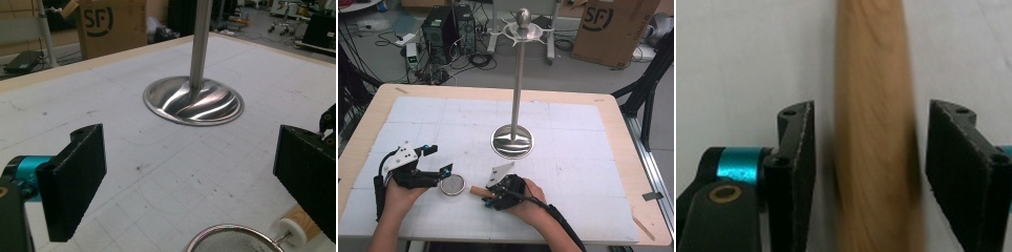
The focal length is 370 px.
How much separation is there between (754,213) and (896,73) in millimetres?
70

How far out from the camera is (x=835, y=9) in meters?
0.133

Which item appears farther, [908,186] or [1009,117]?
[1009,117]

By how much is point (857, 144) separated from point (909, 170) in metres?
0.019

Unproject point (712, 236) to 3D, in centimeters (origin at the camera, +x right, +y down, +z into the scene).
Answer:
(-2.0, 1.7, 5.5)

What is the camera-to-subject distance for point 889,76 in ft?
0.371

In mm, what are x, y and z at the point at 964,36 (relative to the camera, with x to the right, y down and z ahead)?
(43, -32, 131)

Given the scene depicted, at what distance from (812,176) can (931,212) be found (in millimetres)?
38

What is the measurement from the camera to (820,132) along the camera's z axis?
11.1cm

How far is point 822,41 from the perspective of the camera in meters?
0.129

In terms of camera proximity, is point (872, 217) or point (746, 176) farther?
point (872, 217)

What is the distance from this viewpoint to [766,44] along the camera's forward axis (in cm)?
12.7

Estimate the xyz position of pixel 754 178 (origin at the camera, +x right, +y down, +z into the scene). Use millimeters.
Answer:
(-18, 10, 72)

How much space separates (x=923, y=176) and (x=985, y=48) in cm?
5.8

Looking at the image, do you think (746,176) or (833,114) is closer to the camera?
(746,176)

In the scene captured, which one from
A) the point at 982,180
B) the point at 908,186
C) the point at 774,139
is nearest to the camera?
the point at 982,180

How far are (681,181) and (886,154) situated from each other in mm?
62

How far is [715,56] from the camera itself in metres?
0.125

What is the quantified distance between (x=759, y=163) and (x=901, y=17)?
0.077 meters

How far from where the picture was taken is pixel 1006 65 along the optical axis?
127 millimetres

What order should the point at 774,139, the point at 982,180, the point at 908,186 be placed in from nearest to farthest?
1. the point at 982,180
2. the point at 908,186
3. the point at 774,139

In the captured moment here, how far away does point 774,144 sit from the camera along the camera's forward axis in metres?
0.115

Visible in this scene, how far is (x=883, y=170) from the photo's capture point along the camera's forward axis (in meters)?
0.102
